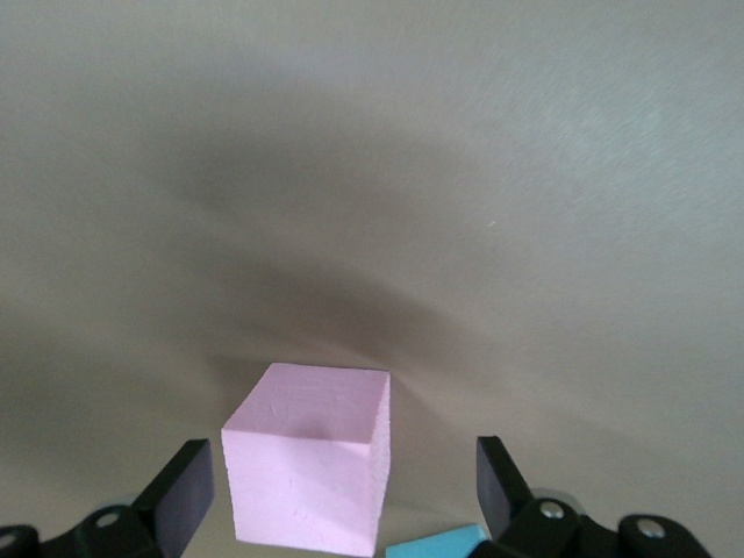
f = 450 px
Which way, and how far, should the hand shift sideways to be centered on the pink block at x=306, y=444? Answer in a sentence.
Answer: My estimate is 15 mm to the left.
In the tool frame, what's the up/down move from the current aim to the pink block at x=306, y=444? Tell me briefly.
Answer: Just 3 mm down.
If the hand keeps moving straight where it points, how far until the fingertips are level with the pink block at x=306, y=444? Answer in a sentence.
Answer: The pink block at x=306, y=444 is 5 mm ahead.
